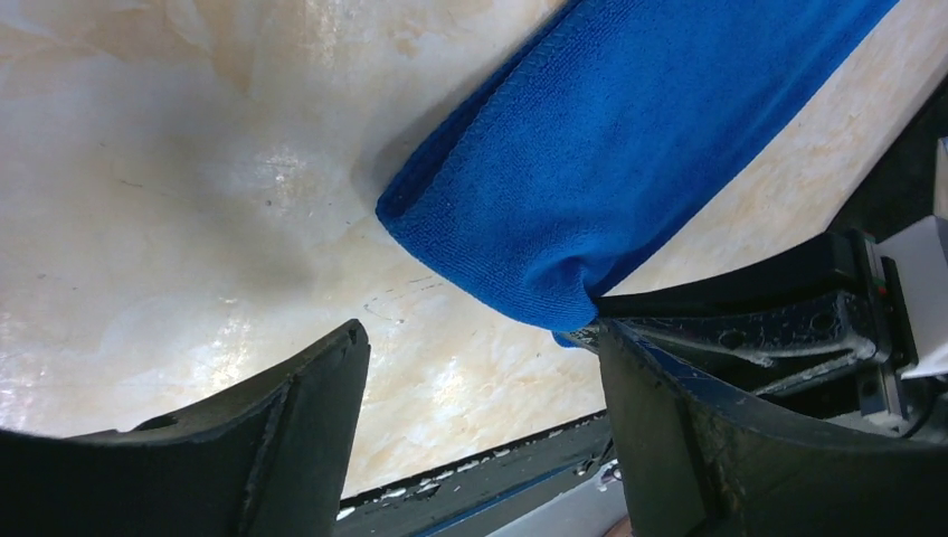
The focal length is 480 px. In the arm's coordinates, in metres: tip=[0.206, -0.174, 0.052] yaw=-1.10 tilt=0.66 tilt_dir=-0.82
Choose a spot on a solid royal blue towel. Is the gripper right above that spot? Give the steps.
Solid royal blue towel: pixel (594, 144)
Where the gripper would land: (410, 260)
Offset right in the image: about 0.074 m
Offset up in the image: about 0.029 m
Image right, in the arm's axes = (cos(yaw), sin(yaw)) = (cos(-1.10), sin(-1.10)) = (0.454, -0.891)
Image up, in the arm's axes = (-sin(yaw), cos(yaw)) = (0.891, 0.454)
Move = offset right * image right + offset up * image up = 0.074 * (0.454, -0.891) + 0.029 * (0.891, 0.454) = (0.059, -0.053) m
Goal = tip + move = (0.206, -0.174) + (0.059, -0.053) = (0.265, -0.227) m
Length of the move = sqrt(0.059^2 + (-0.053)^2) = 0.079 m
Lined up (within 0.02 m)? 0.079 >= 0.02, so no
